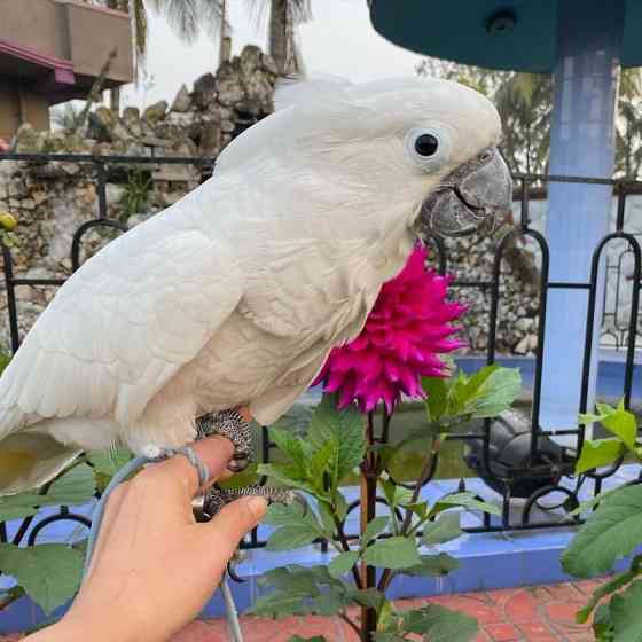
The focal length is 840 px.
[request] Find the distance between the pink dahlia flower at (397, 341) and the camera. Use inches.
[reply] 20.5 in
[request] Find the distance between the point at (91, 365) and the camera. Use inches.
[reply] 18.7 in
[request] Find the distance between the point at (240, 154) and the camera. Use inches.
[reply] 18.1 in
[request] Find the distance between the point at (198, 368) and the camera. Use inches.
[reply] 18.5 in
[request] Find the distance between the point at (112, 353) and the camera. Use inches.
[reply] 18.3 in
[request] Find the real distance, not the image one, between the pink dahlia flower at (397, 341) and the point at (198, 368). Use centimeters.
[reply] 12.7 cm
